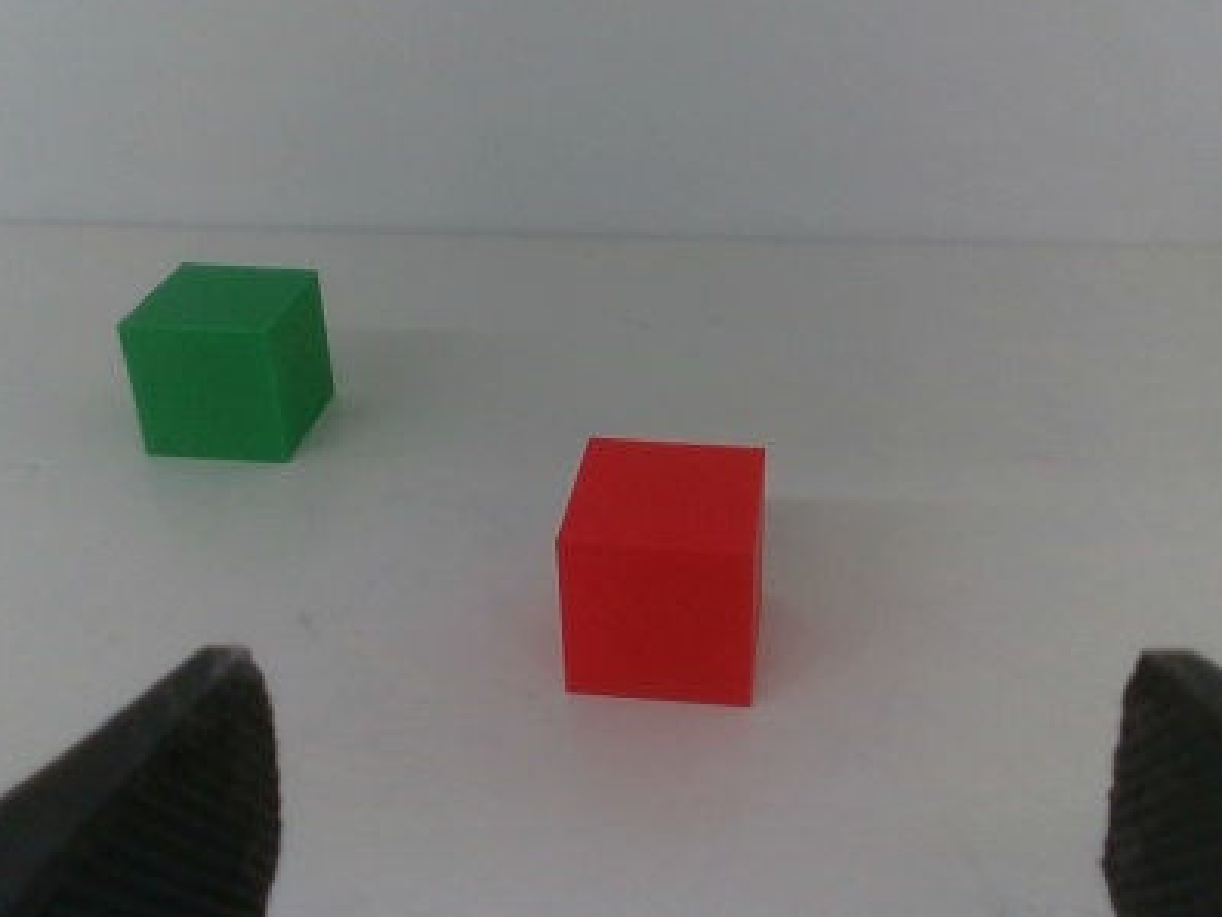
If a curtain were drawn across the photo starting from the right edge, would the green cube at pixel <226, 328> be hidden before the centre is? Answer: No
An instruction says 'move ___ from the red cube at pixel <665, 514> to reach the green cube at pixel <226, 328>' in the camera's view. Which word would make it wrong, left or right? Answer: Right
